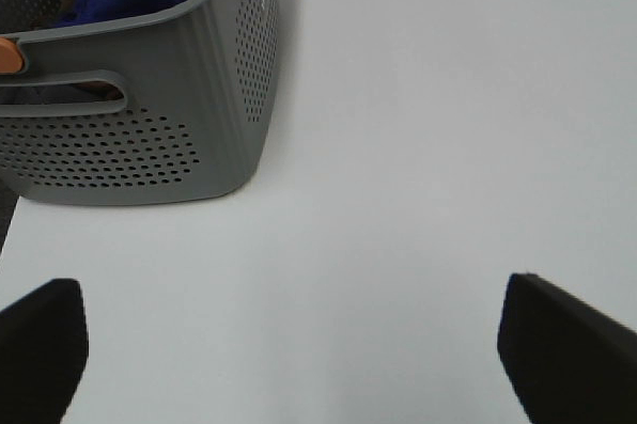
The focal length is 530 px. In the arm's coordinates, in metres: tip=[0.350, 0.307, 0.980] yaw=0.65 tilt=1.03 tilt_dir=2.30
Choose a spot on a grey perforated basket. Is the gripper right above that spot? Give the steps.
Grey perforated basket: at (134, 145)
Going straight down, the gripper lands: below the image
Error right in the image ≈ -0.137 m
Error up in the image ≈ 0.212 m
Image right, in the arm's axes = (cos(yaw), sin(yaw)) = (cos(0.65), sin(0.65)) = (0.796, 0.605)
Image up, in the arm's axes = (-sin(yaw), cos(yaw)) = (-0.605, 0.796)
Move = error right · image right + error up · image up = -0.137 · (0.796, 0.605) + 0.212 · (-0.605, 0.796) = (-0.237, 0.086) m
Goal = tip + move = (0.350, 0.307) + (-0.237, 0.086) = (0.113, 0.393) m
Length of the move = √((-0.237)² + 0.086²) = 0.252 m
Lined up (within 0.02 m)? 0.252 ≥ 0.02, so no
